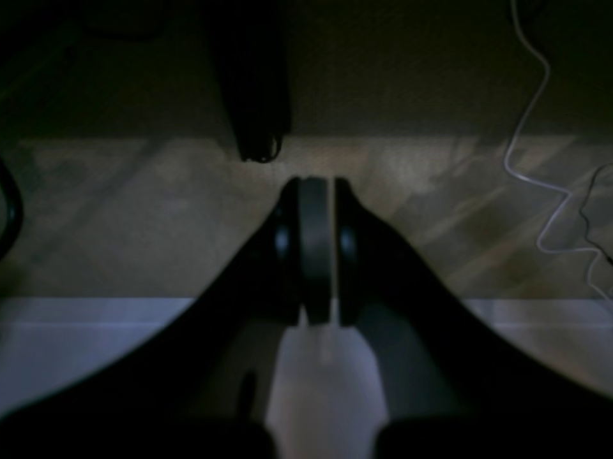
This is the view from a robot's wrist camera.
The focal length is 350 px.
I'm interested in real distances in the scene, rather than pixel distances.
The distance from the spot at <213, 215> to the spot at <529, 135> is 68.1 cm.
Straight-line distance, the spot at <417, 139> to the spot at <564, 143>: 29.5 cm.
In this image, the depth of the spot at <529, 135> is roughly 65.1 cm.
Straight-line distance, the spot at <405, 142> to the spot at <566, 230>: 49.9 cm.
